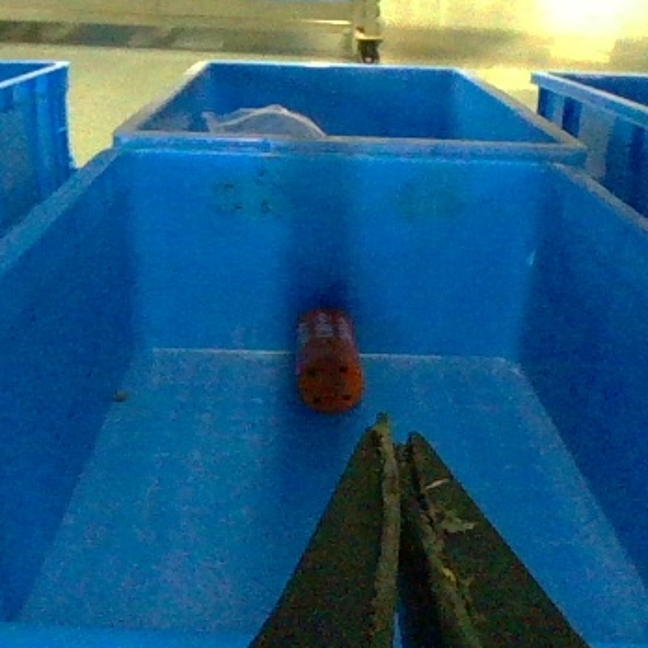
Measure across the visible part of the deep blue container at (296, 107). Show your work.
Actual size ≈ 33.8 cm
Edge pixels: (154, 102), (536, 116)
Size in pixels = √((536 − 154)² + (116 − 102)²) = 382 px
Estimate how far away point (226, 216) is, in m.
0.531
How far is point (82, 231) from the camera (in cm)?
42.2
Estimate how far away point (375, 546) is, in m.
0.075
